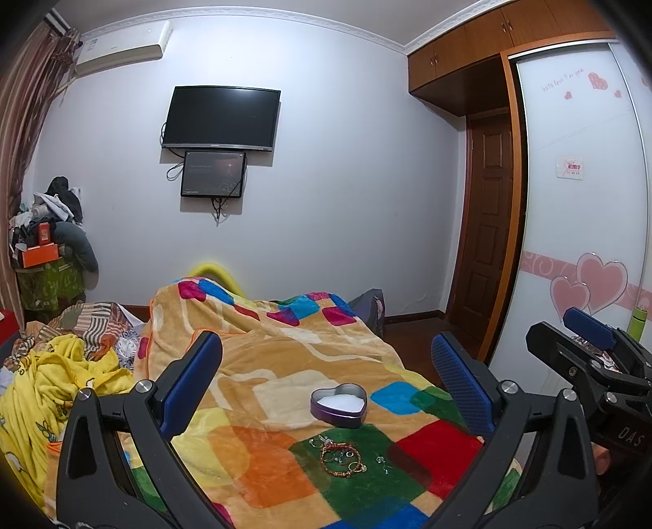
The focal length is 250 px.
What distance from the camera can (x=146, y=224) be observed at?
1.316 meters

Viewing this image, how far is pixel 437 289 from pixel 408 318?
41.5cm

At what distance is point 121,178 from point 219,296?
1243 mm

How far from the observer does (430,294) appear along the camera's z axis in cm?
226.4

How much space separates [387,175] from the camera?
71.81 inches

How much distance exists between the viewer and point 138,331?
2.164 ft

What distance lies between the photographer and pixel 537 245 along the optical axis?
90.4 centimetres

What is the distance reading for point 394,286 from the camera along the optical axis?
2.078 m

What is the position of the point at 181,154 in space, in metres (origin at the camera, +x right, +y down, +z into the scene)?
(-0.924, -0.689, 1.304)

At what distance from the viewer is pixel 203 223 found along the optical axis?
4.786 feet

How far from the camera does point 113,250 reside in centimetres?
124.8

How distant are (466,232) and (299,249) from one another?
60.10 inches

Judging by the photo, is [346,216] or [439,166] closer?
[346,216]

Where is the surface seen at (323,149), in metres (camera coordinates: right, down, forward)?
(-0.017, -0.786, 1.616)

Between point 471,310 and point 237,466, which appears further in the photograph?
point 471,310

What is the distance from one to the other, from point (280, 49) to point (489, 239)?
2239 millimetres

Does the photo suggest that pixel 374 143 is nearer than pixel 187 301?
No

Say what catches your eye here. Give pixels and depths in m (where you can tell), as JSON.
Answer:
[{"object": "yellow quilt", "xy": [49, 379]}, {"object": "purple heart-shaped tin", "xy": [339, 405], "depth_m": 0.384}, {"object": "colourful blanket", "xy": [265, 366], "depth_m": 0.490}, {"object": "TV", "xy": [222, 118], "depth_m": 1.275}]
